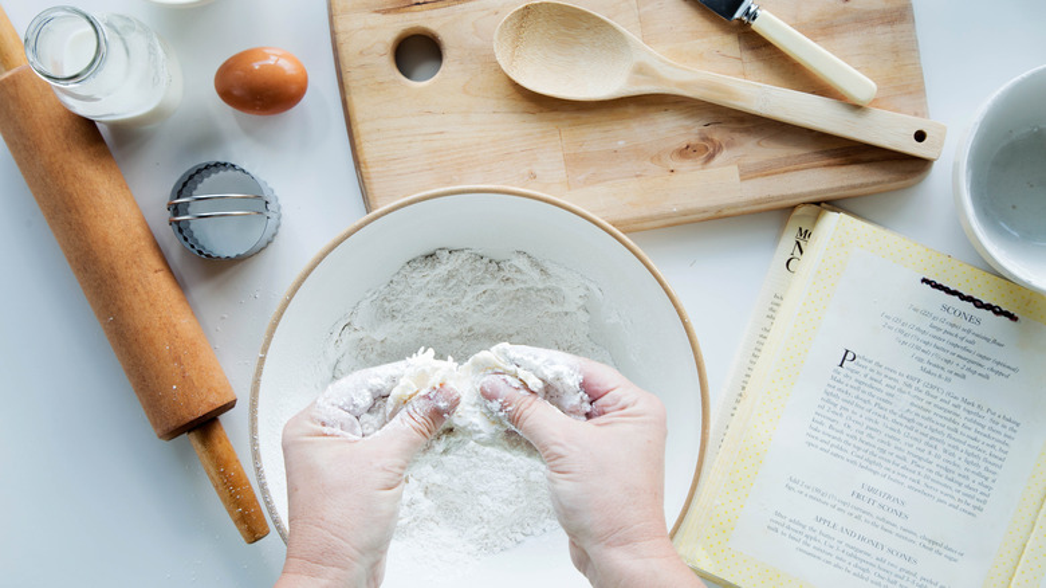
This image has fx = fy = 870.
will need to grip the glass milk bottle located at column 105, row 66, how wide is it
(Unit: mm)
66 mm
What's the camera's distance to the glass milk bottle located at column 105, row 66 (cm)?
50.6 cm
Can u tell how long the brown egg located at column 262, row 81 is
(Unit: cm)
5.8 cm
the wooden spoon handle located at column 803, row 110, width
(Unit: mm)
21 mm
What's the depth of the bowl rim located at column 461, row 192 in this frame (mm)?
476 mm
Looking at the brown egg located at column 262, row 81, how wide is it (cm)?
4.1 cm
